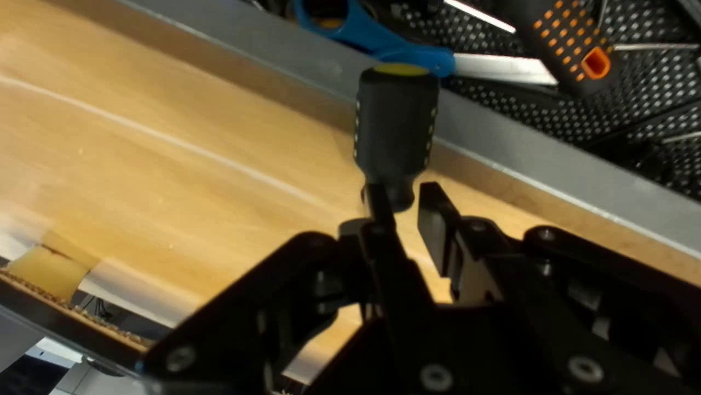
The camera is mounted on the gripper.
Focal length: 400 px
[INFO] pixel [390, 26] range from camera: 26.0 centimeters
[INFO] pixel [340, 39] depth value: 26.4 centimeters
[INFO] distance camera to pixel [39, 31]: 20.6 centimeters
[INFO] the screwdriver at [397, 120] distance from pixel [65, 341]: 42.6 centimeters
